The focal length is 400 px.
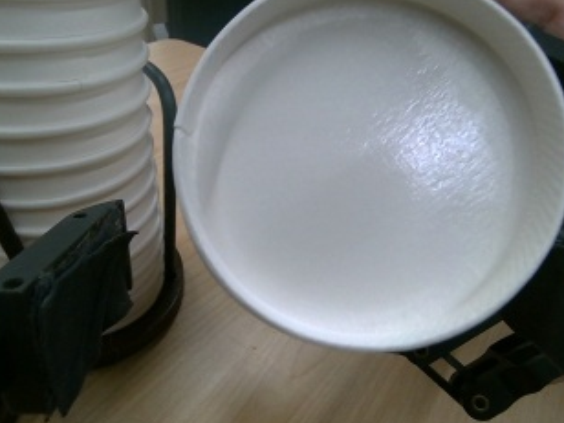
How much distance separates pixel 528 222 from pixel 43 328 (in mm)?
88

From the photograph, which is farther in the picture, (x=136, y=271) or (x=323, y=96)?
(x=136, y=271)

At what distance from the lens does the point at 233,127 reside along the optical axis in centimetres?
10.1

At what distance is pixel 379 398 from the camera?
0.202m

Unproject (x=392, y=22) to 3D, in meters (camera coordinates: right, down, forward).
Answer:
(0.024, -0.040, 0.086)

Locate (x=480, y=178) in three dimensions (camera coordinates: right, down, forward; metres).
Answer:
(0.040, -0.007, 0.082)

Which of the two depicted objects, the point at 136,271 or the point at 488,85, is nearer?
the point at 488,85

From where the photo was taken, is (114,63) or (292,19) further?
(114,63)

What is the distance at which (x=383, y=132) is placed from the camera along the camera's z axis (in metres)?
0.087

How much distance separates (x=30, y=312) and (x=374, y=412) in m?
0.179

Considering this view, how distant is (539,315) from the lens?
8.0 cm

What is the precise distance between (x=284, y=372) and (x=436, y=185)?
155 mm

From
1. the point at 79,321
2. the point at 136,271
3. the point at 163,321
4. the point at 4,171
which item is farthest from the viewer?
the point at 163,321

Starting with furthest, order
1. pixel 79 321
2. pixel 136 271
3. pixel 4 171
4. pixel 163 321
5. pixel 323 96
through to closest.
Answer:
pixel 163 321, pixel 136 271, pixel 4 171, pixel 323 96, pixel 79 321

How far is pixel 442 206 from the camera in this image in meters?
0.083

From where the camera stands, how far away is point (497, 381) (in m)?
0.125

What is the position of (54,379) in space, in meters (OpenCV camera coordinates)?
(-0.040, 0.030, 0.068)

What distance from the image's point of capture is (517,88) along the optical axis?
0.079 meters

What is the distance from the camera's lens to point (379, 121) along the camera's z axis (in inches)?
3.42

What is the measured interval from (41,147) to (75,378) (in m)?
0.088

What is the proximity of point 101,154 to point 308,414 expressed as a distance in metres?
0.151

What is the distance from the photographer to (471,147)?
0.273 feet

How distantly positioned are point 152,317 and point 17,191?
0.334 ft
